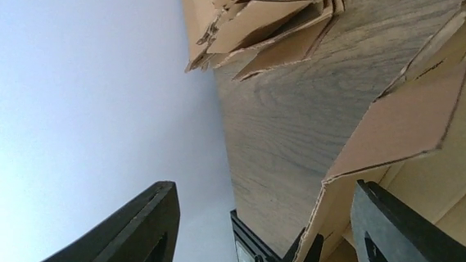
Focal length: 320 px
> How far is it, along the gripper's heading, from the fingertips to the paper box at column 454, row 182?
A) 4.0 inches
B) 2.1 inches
A
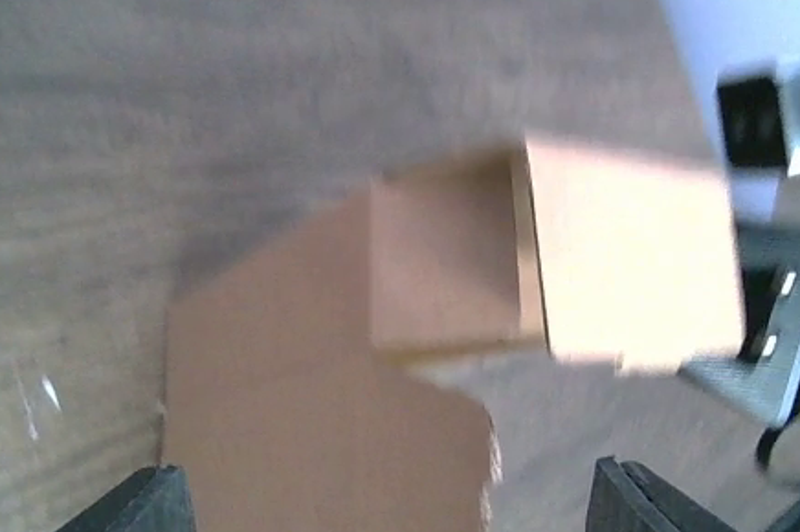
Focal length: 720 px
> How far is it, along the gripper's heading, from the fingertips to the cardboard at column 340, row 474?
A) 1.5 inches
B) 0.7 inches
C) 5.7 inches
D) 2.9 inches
D
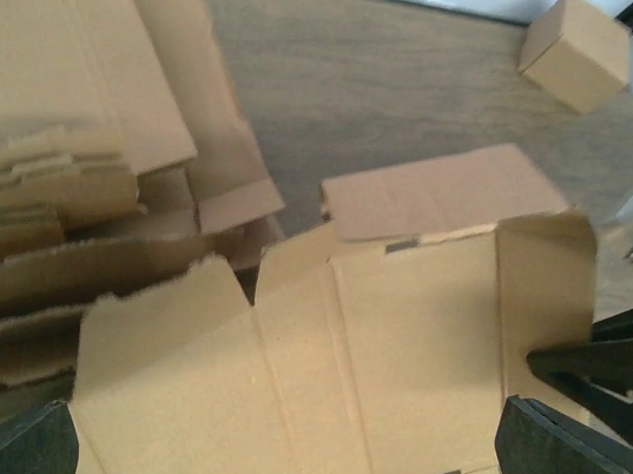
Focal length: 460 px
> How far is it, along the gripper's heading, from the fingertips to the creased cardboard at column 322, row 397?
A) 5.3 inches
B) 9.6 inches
A
